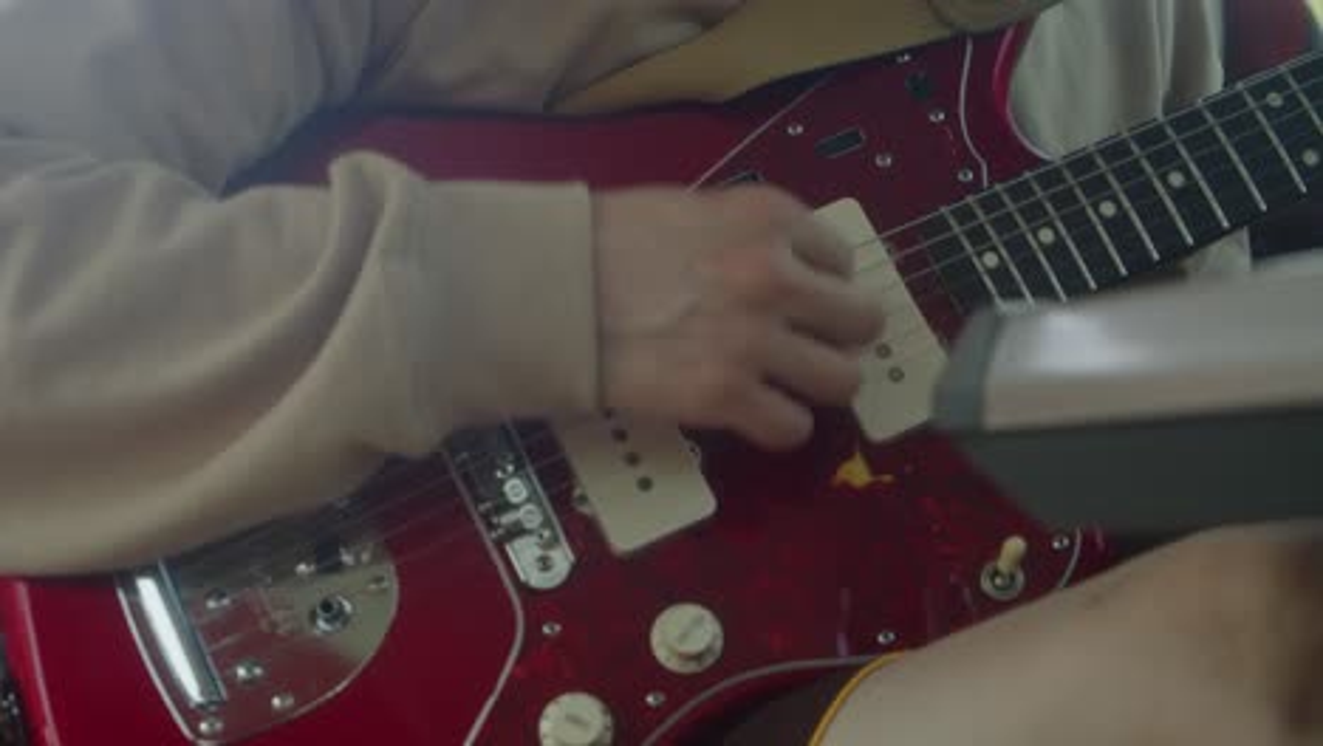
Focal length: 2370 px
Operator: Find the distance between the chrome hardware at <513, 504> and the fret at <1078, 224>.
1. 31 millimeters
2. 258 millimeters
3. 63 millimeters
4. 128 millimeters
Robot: 2
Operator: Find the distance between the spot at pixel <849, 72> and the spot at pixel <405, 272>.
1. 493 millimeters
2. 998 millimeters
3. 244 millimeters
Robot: 3
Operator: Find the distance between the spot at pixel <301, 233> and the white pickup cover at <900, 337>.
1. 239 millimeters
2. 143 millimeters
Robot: 1
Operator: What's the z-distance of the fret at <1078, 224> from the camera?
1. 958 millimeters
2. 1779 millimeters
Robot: 1
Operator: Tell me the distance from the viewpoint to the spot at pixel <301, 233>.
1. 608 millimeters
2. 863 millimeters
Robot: 2
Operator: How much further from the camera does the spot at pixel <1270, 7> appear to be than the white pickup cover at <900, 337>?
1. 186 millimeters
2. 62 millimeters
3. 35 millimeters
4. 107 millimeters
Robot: 1
